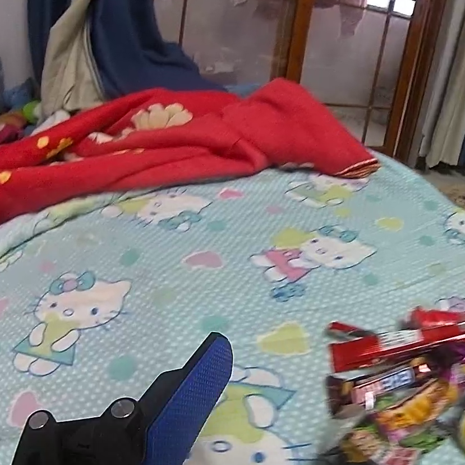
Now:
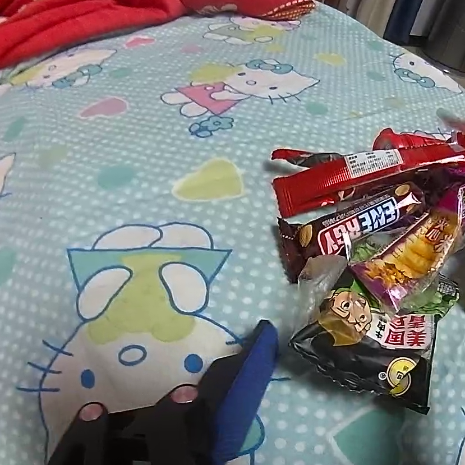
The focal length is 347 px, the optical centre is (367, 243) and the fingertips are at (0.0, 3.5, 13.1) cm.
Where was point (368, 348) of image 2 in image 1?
out of view
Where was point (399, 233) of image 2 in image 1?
[410, 392]
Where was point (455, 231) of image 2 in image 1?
[450, 394]
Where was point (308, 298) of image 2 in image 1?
[338, 431]
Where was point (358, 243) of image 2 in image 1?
[381, 397]
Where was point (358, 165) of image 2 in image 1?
[389, 341]
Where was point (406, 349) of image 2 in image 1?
out of view
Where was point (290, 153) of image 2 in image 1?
[342, 327]
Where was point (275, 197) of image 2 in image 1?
[329, 357]
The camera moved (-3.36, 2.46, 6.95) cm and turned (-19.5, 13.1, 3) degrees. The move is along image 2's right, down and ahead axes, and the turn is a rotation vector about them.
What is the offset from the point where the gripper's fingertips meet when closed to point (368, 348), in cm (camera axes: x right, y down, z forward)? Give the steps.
In image 1: out of view, so can't triangulate
Estimated depth ≈ 11.3 cm
Right of the camera = (x − centre x) × depth ÷ focal length = (368 − 367) × 11.3 ÷ 347 = 0.0 cm
Down from the camera = (y − centre y) × depth ÷ focal length = (348 − 243) × 11.3 ÷ 347 = 3.4 cm
From the fingertips = (right, down, depth) − fingertips = (0.0, 3.4, 11.3) − (0.0, 3.5, 13.1) = (0.0, -0.1, -1.8) cm
Between the fingers? yes
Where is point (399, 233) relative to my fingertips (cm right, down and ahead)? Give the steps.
In image 1: (410, 392)
Lens distortion: noticeable, but triangulation still works here
Without the rotation = (410, 392) rotated by (19.5, -13.1, -3) degrees = (334, 265)
Disparity in x = 334 − 399 = -65 px
Pixels from centre = 334 − 367 = -33 px
Depth = (focal length × move right − pixels from centre × move ahead) ÷ disparity = (347 × (-3.36) − (-33) × 6.95) ÷ (-65) = (-1165.92 − (-229.35)) ÷ (-65) = -936.57 ÷ (-65) = 14.4 cm
Right of the camera = (x − centre x) × depth ÷ focal length = (399 − 367) × 14.4 ÷ 347 = 1.3 cm
Down from the camera = (y − centre y) × depth ÷ focal length = (233 − 243) × 14.4 ÷ 347 = -0.4 cm
From the fingertips = (right, down, depth) − fingertips = (1.3, -0.4, 14.4) − (0.0, 3.5, 13.1) = (1.3, -3.9, 1.3) cm
Between the fingers? no
